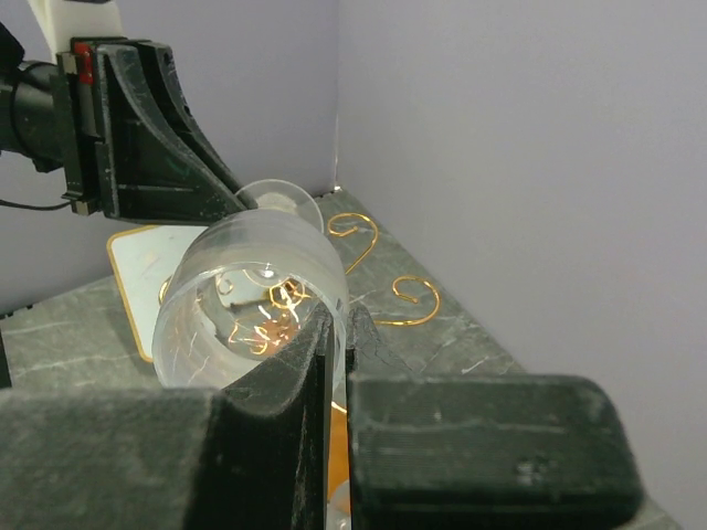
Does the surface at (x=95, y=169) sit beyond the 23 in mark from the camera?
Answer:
No.
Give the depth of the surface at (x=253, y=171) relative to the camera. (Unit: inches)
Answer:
I'd say 34.7 in.
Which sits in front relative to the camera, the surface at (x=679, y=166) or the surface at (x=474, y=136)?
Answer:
The surface at (x=679, y=166).
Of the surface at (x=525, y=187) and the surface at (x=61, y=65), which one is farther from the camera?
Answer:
I think the surface at (x=525, y=187).
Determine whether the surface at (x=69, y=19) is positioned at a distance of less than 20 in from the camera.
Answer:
Yes.
